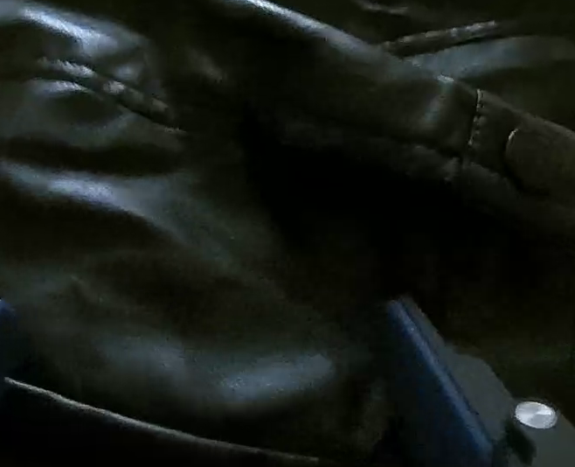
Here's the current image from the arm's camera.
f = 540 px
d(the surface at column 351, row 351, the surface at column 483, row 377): 3.8 cm
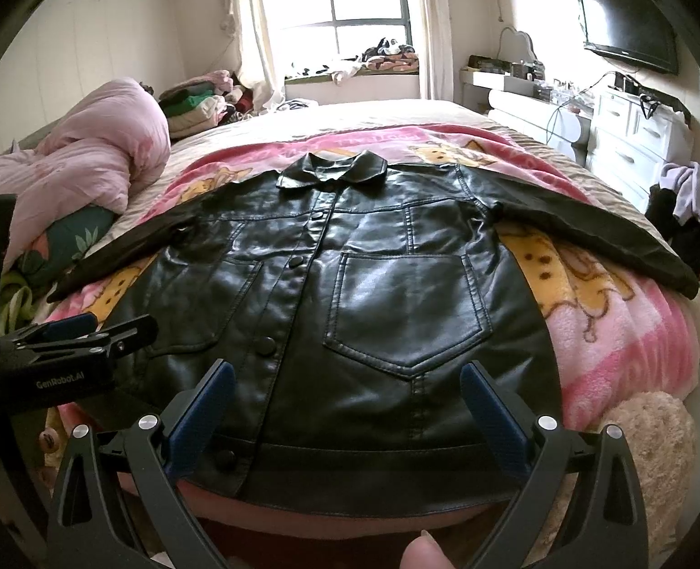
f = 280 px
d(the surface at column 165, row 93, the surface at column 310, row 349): 255.7 cm
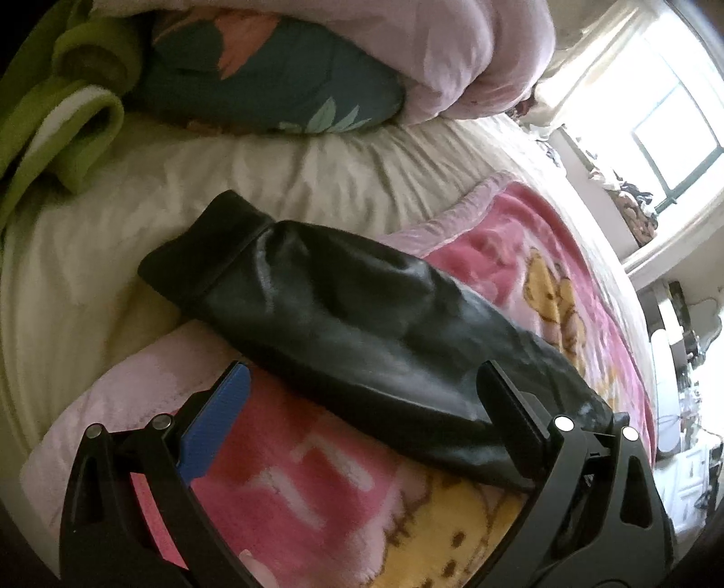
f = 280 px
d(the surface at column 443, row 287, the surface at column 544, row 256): 31.6 cm
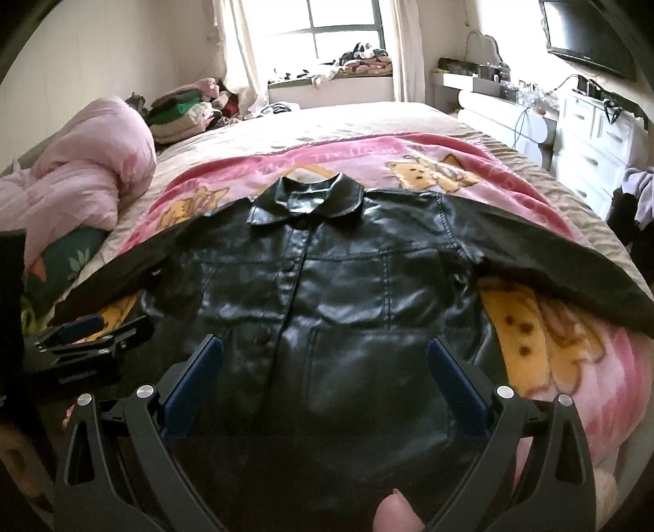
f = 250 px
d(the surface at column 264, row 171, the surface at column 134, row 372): 57.5 cm
